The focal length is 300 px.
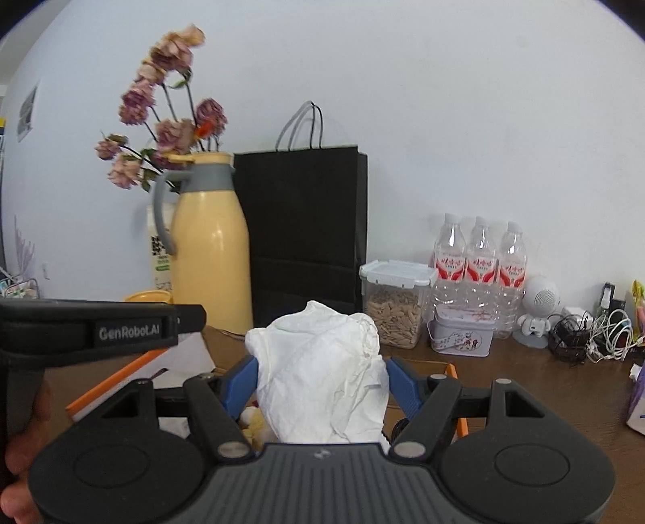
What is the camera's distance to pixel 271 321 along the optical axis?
571 mm

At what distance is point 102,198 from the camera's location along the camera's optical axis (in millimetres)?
791

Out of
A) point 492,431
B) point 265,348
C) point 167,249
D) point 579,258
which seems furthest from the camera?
point 579,258

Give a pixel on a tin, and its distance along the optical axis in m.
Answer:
[462,337], 0.449 m

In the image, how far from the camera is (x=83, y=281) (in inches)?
36.91

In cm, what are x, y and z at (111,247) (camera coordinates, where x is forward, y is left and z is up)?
(82.7, 72.1, 14.9)

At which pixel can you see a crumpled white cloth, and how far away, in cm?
(321, 371), 12.5 cm

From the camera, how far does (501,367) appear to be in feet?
1.362

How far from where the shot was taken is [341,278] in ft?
1.661

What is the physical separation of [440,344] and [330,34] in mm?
669

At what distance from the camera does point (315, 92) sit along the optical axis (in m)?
0.527

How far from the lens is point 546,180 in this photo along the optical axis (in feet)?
1.449

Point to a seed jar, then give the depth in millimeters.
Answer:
[395,302], 470 millimeters

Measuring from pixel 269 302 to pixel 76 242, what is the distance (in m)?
0.990

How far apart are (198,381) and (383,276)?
39.8cm

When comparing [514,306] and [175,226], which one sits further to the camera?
[514,306]

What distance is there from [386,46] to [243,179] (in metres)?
0.410

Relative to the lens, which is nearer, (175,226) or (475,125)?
(175,226)

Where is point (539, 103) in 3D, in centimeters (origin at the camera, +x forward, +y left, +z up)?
(39.6, -43.6, 37.8)

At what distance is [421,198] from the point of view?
0.535 m
